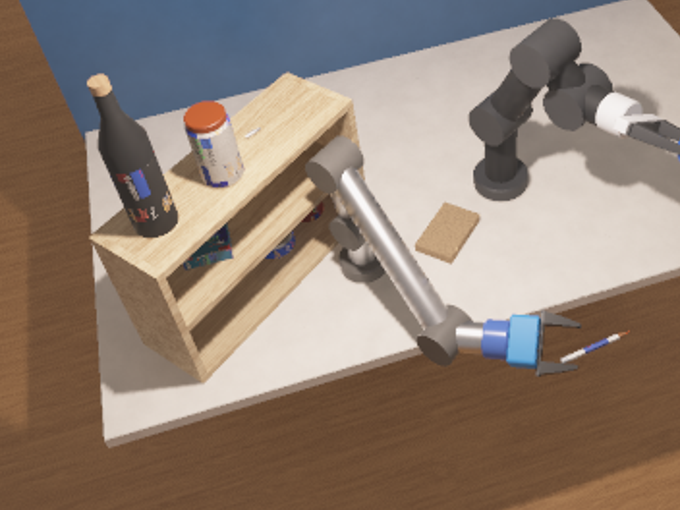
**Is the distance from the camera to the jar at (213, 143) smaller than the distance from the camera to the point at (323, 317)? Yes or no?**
Yes

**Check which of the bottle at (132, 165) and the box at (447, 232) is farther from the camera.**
The box

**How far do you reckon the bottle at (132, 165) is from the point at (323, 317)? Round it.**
Approx. 0.5m

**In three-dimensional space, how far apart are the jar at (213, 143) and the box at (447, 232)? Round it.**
Approx. 0.6m

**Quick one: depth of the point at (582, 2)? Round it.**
Approx. 2.2m

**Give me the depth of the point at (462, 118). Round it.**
Approx. 2.0m

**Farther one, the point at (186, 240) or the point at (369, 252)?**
The point at (369, 252)

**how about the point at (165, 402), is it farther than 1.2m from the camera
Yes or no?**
Yes

